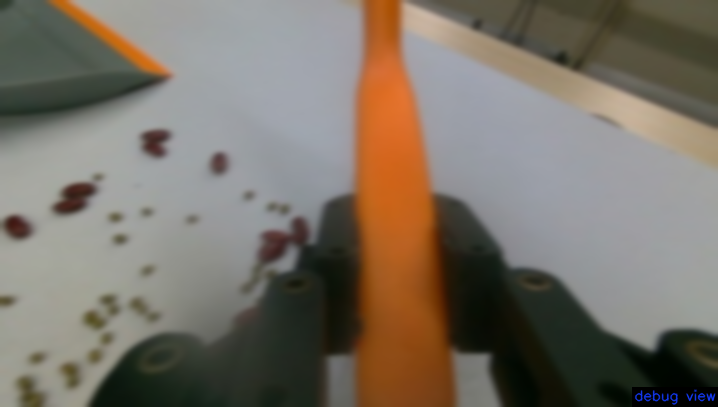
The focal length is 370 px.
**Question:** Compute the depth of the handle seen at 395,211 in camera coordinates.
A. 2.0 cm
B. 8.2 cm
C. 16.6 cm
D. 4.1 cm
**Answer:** B

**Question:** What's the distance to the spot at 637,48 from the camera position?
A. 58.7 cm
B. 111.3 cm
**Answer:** B

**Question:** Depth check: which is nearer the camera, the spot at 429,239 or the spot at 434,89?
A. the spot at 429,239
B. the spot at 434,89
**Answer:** A

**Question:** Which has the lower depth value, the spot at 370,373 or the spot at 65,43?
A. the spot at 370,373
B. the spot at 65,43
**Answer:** A

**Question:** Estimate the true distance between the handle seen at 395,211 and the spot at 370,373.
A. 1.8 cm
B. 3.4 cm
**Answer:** B

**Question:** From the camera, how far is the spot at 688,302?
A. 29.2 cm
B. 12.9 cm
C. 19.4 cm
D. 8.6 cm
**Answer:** C

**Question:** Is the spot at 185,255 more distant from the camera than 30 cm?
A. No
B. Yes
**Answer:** A

